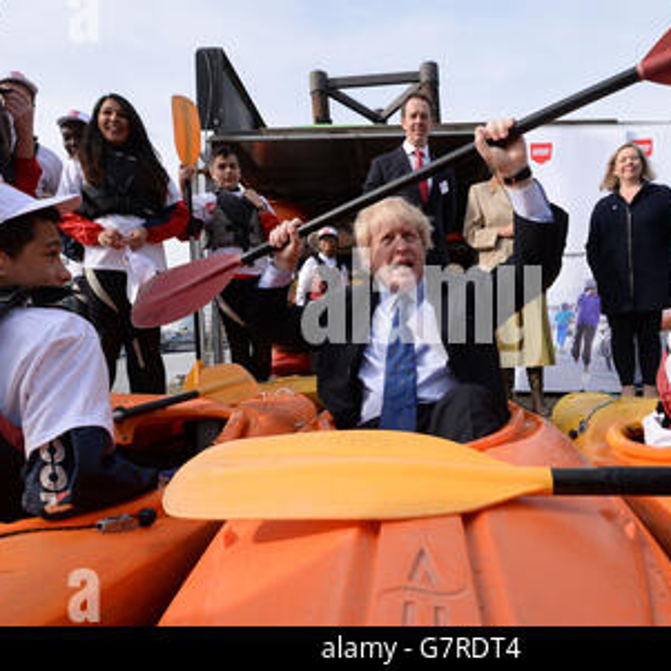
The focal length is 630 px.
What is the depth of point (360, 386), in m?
1.728
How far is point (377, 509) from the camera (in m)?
0.975
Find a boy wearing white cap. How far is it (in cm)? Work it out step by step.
Pixel: (235, 237)
Edges: (219, 148), (259, 380)
Apparent span = sqrt((259 - 219)**2 + (380 - 148)**2) = 235 px
Real span ~ 120.1 cm
Distance from the camera = focal length * real span / apparent span = 630 * 120.1 / 235 = 322.0 cm
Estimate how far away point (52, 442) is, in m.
1.088
